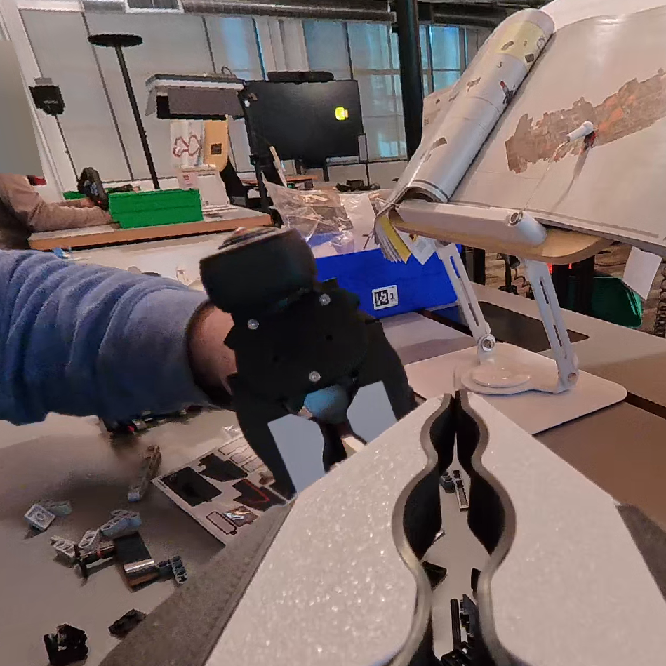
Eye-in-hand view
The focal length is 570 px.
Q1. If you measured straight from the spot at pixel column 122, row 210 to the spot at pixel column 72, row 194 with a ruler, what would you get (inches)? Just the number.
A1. 21.0

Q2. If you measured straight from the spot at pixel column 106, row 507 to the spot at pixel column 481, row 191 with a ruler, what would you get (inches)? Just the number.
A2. 15.7

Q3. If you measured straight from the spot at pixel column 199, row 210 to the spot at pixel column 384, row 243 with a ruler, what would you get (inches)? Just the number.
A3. 65.5

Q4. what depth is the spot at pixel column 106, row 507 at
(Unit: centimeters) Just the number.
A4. 46.3

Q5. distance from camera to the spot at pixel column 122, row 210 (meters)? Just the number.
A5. 2.235

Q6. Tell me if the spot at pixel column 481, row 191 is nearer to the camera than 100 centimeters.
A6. yes

